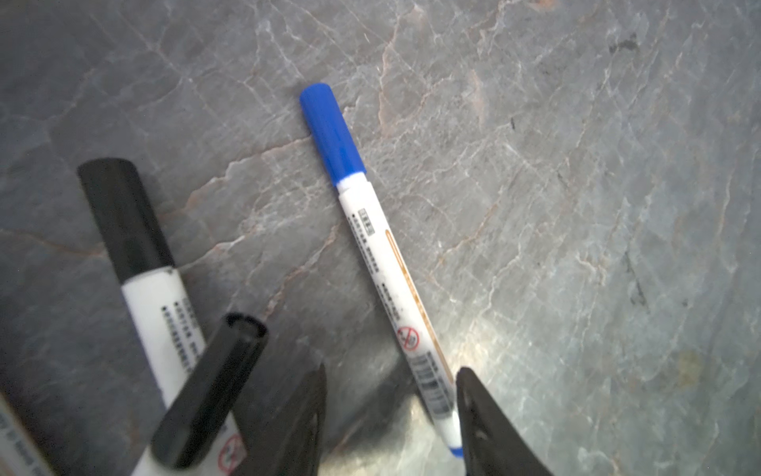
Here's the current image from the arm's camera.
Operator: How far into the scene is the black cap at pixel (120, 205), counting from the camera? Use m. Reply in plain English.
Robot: Relative to the camera, the black cap at pixel (120, 205) sits at a depth of 0.080 m.
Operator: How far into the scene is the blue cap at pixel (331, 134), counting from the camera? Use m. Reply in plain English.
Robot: Relative to the camera, the blue cap at pixel (331, 134) sits at a depth of 0.098 m.
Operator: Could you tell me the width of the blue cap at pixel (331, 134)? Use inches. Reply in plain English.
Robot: The breadth of the blue cap at pixel (331, 134) is about 0.5 in.
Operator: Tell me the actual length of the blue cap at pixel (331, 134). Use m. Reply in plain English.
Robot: The true length of the blue cap at pixel (331, 134), not its pixel size, is 0.035 m.
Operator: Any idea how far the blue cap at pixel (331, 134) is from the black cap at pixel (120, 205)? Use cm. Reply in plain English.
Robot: The segment joining the blue cap at pixel (331, 134) and the black cap at pixel (120, 205) has a length of 6.7 cm.
